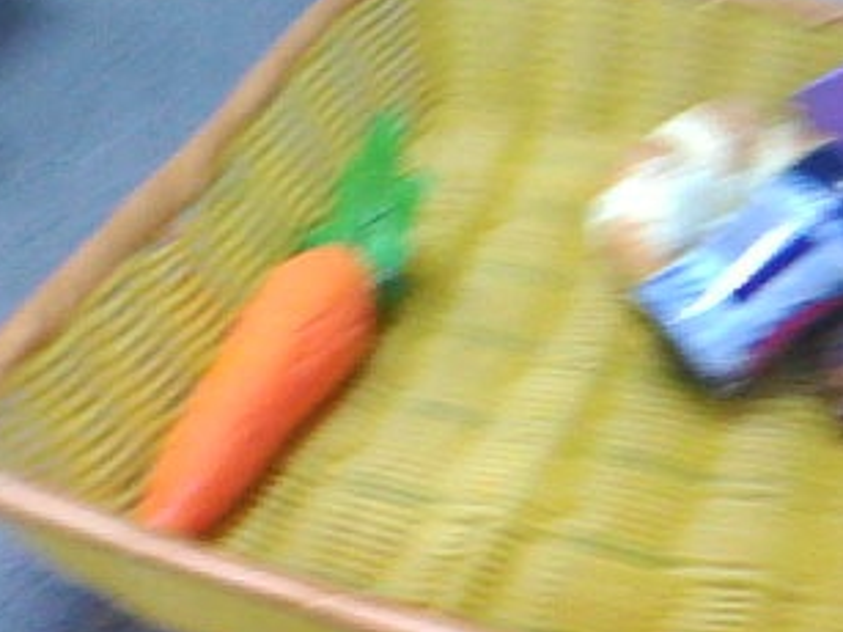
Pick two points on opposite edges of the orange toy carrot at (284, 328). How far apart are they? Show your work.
Real span ≈ 4.1 cm
Opposite edges: (247, 302), (350, 375)
Span in the image = sqrt((350 - 247)^2 + (375 - 302)^2) = 126 px
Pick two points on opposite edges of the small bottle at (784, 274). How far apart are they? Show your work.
Real span ≈ 4.4 cm
Opposite edges: (737, 211), (820, 321)
Span in the image = sqrt((820 - 737)^2 + (321 - 211)^2) = 138 px
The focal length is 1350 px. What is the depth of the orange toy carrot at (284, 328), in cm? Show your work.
Distance from the camera = focal length * real span / span in the image = 1350 * 4.1 / 126 = 43.9 cm
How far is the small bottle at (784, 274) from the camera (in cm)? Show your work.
Distance from the camera = focal length * real span / span in the image = 1350 * 4.4 / 138 = 43.0 cm
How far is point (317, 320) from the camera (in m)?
0.43
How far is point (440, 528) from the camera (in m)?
0.40
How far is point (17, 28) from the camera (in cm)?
66.2
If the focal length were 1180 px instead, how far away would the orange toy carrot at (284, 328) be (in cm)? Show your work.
Distance from the camera = focal length * real span / span in the image = 1180 * 4.1 / 126 = 38.4 cm
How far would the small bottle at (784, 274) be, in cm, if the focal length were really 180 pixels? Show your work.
Distance from the camera = focal length * real span / span in the image = 180 * 4.4 / 138 = 5.7 cm
